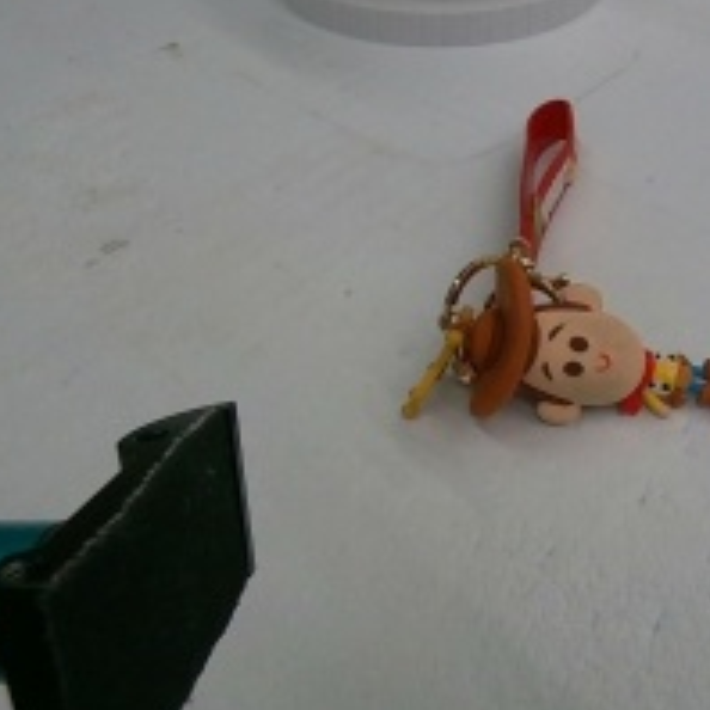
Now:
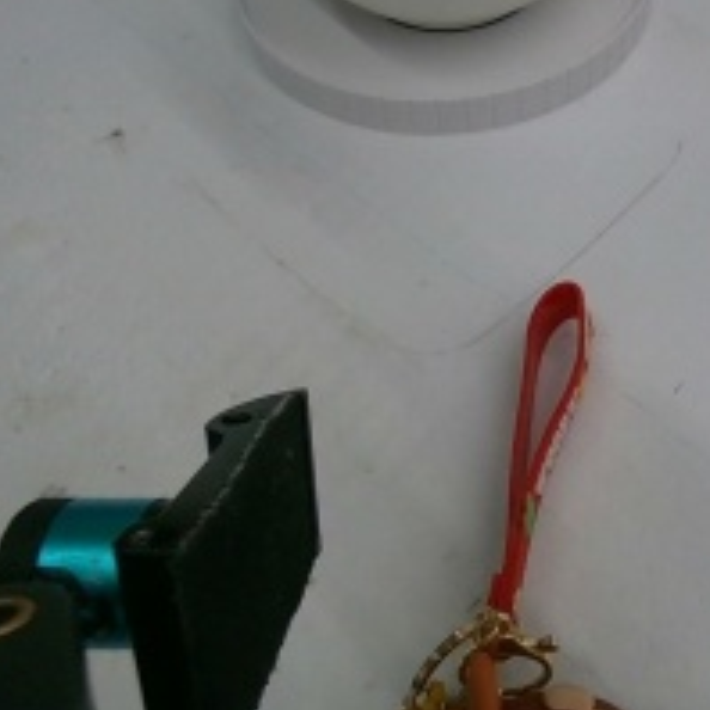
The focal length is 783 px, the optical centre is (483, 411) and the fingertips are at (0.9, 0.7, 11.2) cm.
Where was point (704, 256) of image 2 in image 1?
[664, 109]
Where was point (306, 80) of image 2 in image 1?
[332, 3]
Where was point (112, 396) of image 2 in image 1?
[171, 188]
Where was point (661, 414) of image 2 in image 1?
[638, 194]
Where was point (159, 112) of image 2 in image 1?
[209, 35]
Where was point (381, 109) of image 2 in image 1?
[397, 21]
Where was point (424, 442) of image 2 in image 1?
[442, 209]
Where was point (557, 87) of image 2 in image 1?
[537, 12]
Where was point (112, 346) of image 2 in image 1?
[171, 160]
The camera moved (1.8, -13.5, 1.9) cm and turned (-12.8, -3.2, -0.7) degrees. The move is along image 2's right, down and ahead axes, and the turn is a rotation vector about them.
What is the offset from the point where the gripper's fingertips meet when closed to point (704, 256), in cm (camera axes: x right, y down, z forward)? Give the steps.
In image 1: (664, 109)
Lens distortion: small
With the camera's turn undone = (664, 109) rotated by (12.8, 3.2, 0.7) degrees = (742, -119)
Shift in y = -119 - 256 = -375 px
Pixels from centre = -119 - 411 = -530 px
Depth = (focal length * move down - pixels from centre * move ahead) / shift = (783 * (-13.5) - (-530) * 1.9) / (-375) = (-10570.5 - (-1007)) / (-375) = -9563.5 / (-375) = 25.5 cm
Right of the camera = (x - centre x) * depth / focal length = (704 - 483) * 25.5 / 783 = 7.2 cm
Down from the camera = (y - centre y) * depth / focal length = (256 - 411) * 25.5 / 783 = -5.0 cm
Offset = (right, down, depth) - fingertips = (7.2, -5.0, 25.5) - (0.9, 0.7, 11.2) = (6.3, -5.7, 14.3) cm
Between the fingers? no
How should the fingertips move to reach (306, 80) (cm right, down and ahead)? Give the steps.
In image 1: (332, 3)
Lens distortion: small
With the camera's turn undone = (332, 3) rotated by (12.8, 3.2, 0.7) degrees = (363, -250)
Shift in y = -250 - 80 = -330 px
Pixels from centre = -250 - 411 = -661 px
Depth = (focal length * move down - pixels from centre * move ahead) / shift = (783 * (-13.5) - (-661) * 1.9) / (-330) = (-10570.5 - (-1255.9)) / (-330) = -9314.6 / (-330) = 28.2 cm
Right of the camera = (x - centre x) * depth / focal length = (306 - 483) * 28.2 / 783 = -6.4 cm
Down from the camera = (y - centre y) * depth / focal length = (80 - 411) * 28.2 / 783 = -11.9 cm
Offset = (right, down, depth) - fingertips = (-6.4, -11.9, 28.2) - (0.9, 0.7, 11.2) = (-7.3, -12.6, 17.0) cm
Between the fingers? no
